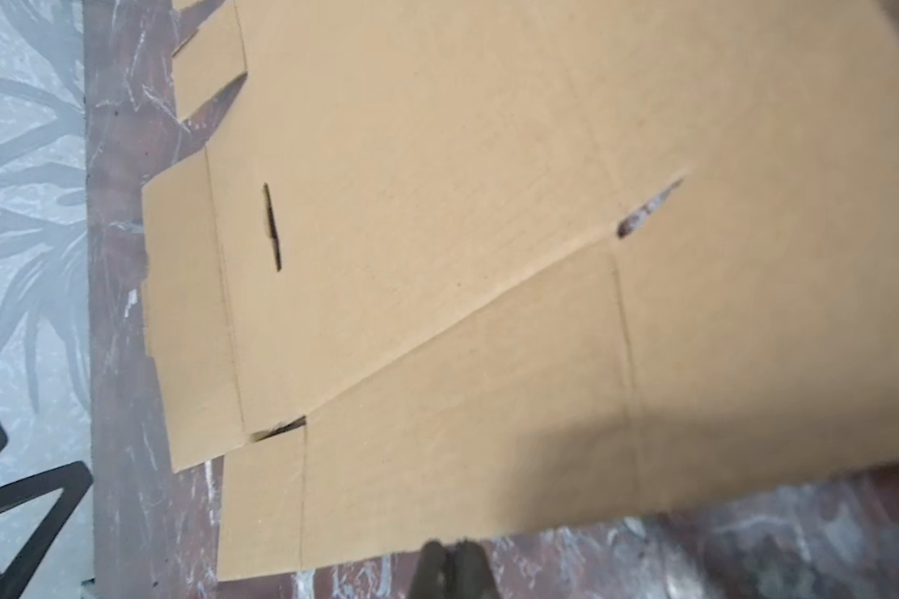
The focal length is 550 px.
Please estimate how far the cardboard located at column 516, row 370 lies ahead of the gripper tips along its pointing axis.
That'd be 37 millimeters.
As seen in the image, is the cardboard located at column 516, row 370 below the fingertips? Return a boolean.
False.
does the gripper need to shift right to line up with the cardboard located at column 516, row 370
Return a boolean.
True
